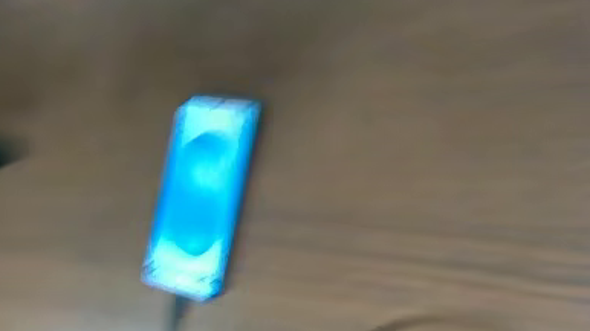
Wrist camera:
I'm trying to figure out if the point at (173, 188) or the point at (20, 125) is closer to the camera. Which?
the point at (173, 188)
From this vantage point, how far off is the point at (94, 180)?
48.2 cm
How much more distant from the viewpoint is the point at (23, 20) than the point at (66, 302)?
11.2 cm
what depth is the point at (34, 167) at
52.6 cm
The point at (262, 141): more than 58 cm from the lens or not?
nope
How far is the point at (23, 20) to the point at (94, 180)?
24.4 cm
